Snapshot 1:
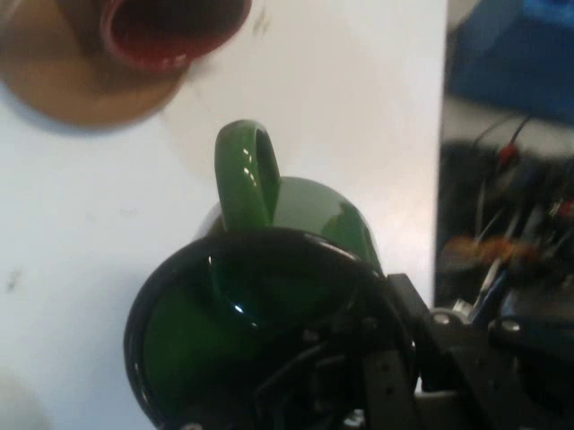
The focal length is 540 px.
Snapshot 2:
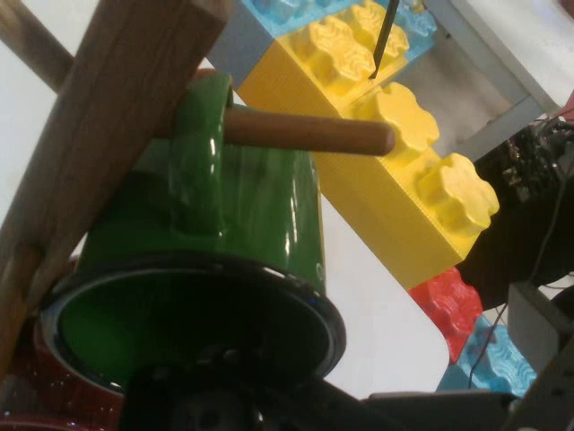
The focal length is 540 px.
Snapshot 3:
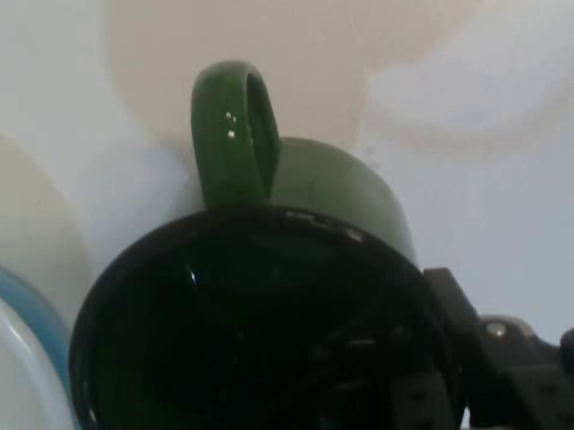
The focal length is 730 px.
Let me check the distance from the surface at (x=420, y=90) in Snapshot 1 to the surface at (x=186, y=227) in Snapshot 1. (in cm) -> ~21 cm
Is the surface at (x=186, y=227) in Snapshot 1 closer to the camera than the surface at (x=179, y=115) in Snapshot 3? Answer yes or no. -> no
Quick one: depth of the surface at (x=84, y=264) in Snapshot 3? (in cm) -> ~29 cm
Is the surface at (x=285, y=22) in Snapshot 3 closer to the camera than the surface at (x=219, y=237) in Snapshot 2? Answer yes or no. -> no
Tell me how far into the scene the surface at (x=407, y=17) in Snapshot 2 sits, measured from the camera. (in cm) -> ~105 cm
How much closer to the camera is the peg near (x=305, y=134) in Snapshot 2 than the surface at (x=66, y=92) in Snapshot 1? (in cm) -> 25 cm
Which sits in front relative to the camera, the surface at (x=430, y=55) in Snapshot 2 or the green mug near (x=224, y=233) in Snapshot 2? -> the green mug near (x=224, y=233) in Snapshot 2
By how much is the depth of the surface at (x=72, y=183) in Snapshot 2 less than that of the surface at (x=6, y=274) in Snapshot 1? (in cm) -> 22 cm
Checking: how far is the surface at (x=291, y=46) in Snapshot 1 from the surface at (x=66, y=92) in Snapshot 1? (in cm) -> ~17 cm
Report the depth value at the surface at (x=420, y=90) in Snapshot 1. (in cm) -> ~43 cm
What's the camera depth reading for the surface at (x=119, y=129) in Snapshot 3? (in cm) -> ~28 cm
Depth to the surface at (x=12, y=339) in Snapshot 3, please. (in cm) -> ~26 cm
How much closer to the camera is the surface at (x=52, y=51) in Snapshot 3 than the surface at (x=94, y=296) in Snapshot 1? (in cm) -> 9 cm
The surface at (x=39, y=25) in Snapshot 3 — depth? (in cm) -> ~28 cm
